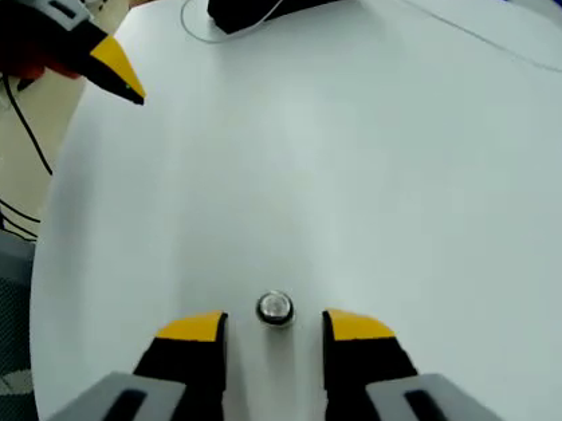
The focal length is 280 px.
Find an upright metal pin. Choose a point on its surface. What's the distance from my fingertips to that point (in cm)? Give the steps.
Where the fingertips would meet: at (284, 309), depth ≈ 12.5 cm
Upright metal pin: at (272, 309), depth ≈ 10.3 cm
Ahead = object depth - fingertip depth = 10.3 - 12.5 = -2.2 cm
Right of the fingertips ≈ -0.5 cm
Down from the fingertips ≈ -1.1 cm
Total distance = sqrt(ahead^2 + right^2 + down^2) = sqrt((-2.2)^2 + (-0.5)^2 + (-1.1)^2) = 2.5 cm
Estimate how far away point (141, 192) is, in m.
0.204
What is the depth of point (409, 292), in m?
0.153
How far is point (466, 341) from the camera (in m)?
0.130
